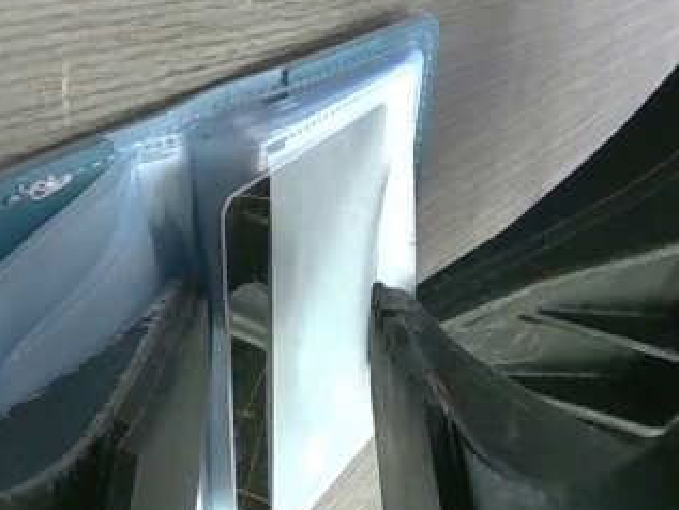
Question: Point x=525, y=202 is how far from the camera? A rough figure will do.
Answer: 32 centimetres

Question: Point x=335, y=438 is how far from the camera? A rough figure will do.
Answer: 19 centimetres

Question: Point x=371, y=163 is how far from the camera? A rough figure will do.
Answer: 17 centimetres

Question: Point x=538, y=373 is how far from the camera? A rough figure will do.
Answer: 21 centimetres

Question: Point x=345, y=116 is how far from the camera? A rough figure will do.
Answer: 16 centimetres

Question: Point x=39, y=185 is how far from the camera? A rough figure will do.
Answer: 12 centimetres

